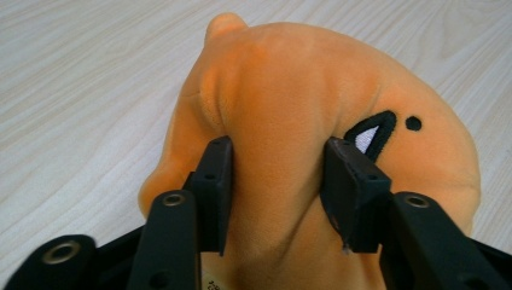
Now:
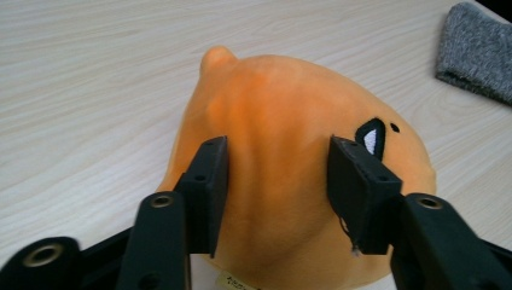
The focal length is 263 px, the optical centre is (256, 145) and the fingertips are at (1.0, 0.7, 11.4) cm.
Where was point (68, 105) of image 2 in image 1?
[73, 90]
